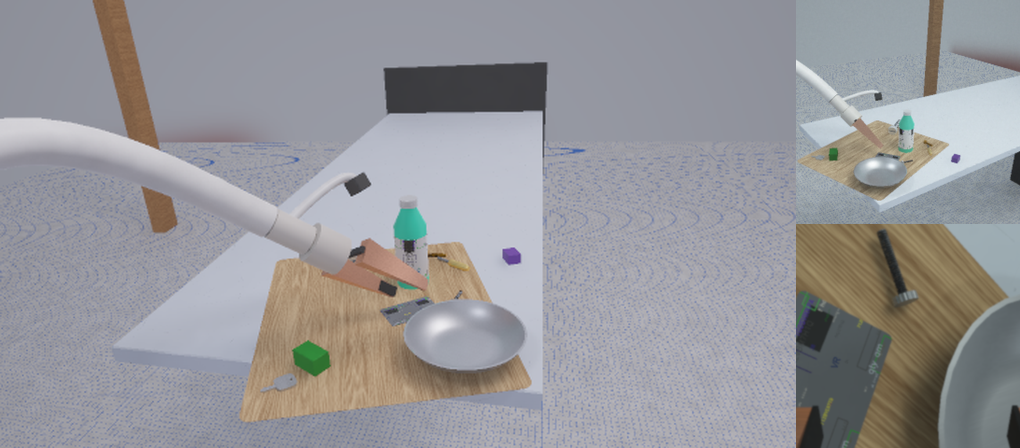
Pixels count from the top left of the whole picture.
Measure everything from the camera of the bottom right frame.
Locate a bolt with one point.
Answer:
[895, 272]

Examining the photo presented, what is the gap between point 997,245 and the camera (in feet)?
0.931

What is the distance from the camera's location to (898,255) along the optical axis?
0.242 metres

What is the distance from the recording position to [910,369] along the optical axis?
22.7cm

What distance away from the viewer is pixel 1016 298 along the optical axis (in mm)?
233

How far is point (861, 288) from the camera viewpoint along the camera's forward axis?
0.226 meters

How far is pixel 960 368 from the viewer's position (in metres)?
0.219

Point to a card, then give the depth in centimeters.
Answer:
(816, 373), 20.1 centimeters

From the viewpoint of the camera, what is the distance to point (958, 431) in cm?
22.1
